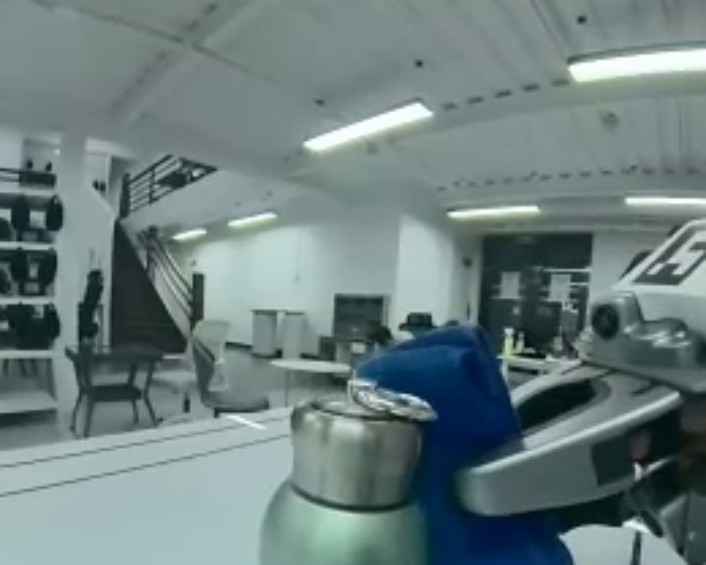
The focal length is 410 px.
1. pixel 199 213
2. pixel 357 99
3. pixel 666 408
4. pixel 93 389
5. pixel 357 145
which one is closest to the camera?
pixel 666 408

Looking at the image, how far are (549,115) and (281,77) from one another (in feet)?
6.965

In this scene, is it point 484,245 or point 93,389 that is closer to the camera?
point 93,389

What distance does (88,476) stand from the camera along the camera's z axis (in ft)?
1.048

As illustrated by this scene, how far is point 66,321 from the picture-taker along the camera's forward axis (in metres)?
2.920

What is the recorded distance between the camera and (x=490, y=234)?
230.57 inches

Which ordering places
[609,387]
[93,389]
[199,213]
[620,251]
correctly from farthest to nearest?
[199,213] → [620,251] → [93,389] → [609,387]

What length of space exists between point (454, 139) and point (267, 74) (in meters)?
1.942

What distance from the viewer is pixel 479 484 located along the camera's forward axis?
14.9 cm

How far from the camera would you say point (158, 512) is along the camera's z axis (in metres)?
0.279

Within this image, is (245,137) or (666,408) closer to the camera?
(666,408)

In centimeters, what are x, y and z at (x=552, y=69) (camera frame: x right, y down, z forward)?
(142.6, -157.3, 283.7)

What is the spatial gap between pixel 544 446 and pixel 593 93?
138.16 inches

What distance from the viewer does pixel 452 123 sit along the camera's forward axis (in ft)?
11.838

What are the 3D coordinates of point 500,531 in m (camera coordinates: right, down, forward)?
(0.069, 0.105, 0.154)

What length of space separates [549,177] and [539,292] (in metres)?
1.505

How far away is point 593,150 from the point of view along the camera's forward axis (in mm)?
3947

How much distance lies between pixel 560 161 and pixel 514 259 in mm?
1615

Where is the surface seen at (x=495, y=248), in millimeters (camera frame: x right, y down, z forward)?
(1979, -512, 5771)

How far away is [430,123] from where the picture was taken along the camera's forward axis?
3.730 meters

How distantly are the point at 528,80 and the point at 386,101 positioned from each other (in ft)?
3.762

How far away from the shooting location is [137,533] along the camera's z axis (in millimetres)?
239

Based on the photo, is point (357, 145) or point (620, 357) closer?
point (620, 357)
